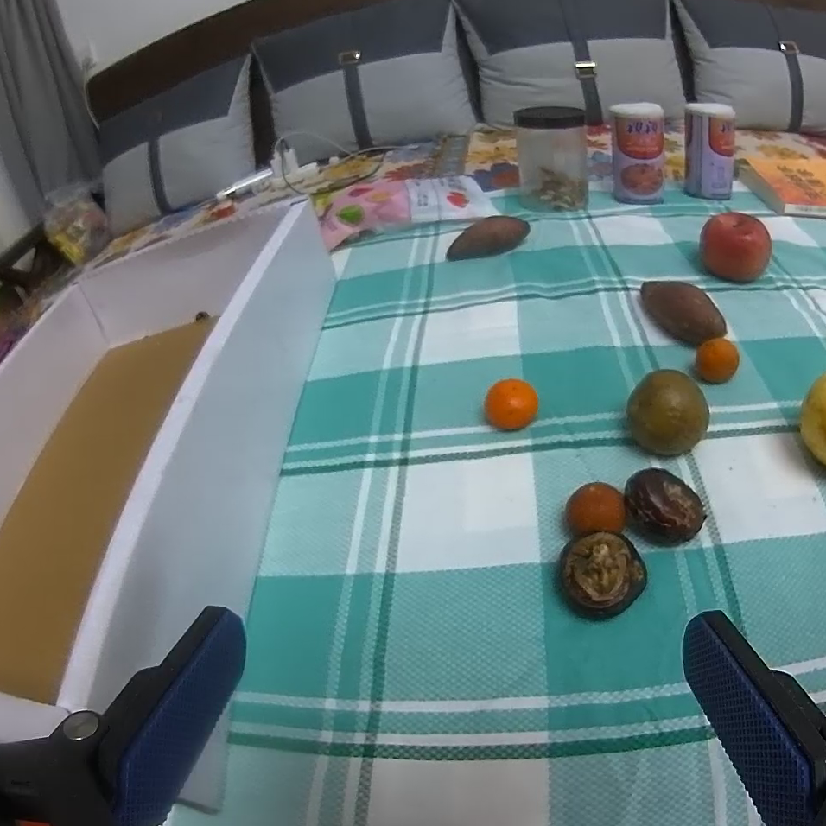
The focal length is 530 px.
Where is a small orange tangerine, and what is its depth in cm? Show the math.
Position in the image: (508, 405)
Opposite edges: (484, 404), (537, 404)
Apparent span = 537 − 484 = 53 px
Physical span ≈ 3.3 cm
Distance from the camera = focal length × physical span / apparent span = 530 × 3.3 / 53 = 33.0 cm
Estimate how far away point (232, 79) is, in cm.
112.7
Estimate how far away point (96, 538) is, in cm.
32.3
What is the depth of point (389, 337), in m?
0.43
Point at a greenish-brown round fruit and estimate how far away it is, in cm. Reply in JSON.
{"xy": [666, 409], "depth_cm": 27.4}
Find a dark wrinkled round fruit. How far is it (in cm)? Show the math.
Position in the image: (604, 576)
Opposite edges: (579, 537), (621, 611)
Apparent span = √((621 − 579)² + (611 − 537)²) = 85 px
Physical span ≈ 3.9 cm
Distance from the camera = focal length × physical span / apparent span = 530 × 3.9 / 85 = 24.3 cm
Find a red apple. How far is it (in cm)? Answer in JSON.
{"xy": [733, 245], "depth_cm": 38.8}
